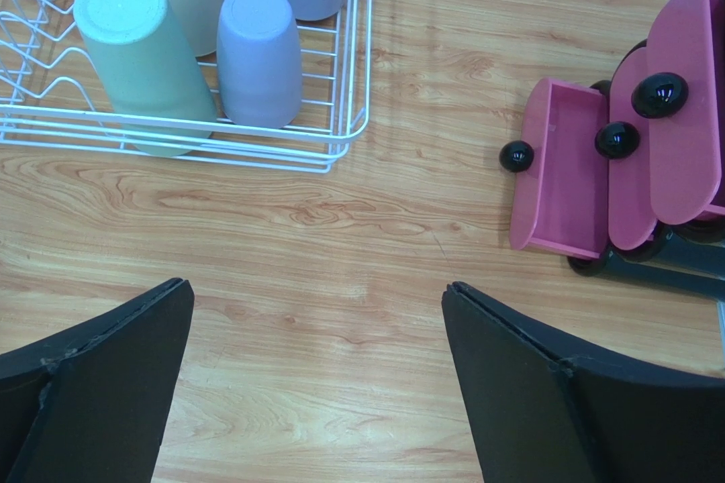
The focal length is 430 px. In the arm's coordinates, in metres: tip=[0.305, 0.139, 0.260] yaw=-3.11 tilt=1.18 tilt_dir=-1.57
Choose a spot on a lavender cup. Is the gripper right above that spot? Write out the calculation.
Lavender cup: at (258, 51)
Going straight down, the gripper lands at: (300, 341)
Gap right in the picture ≈ -0.035 m
Gap up in the picture ≈ 0.200 m
Picture right, in the arm's axes = (cos(yaw), sin(yaw)) = (cos(-3.11), sin(-3.11)) = (-1.000, -0.032)
Picture up, in the arm's axes = (-sin(yaw), cos(yaw)) = (0.032, -1.000)
Move = gap right * picture right + gap up * picture up = -0.035 * (-1.000, -0.032) + 0.200 * (0.032, -1.000) = (0.041, -0.199) m
Goal = tip + move = (0.305, 0.139) + (0.041, -0.199) = (0.346, -0.060) m
Length of the move = sqrt(0.041^2 + (-0.199)^2) = 0.203 m
Lined up (within 0.02 m)? 0.203 >= 0.02, so no
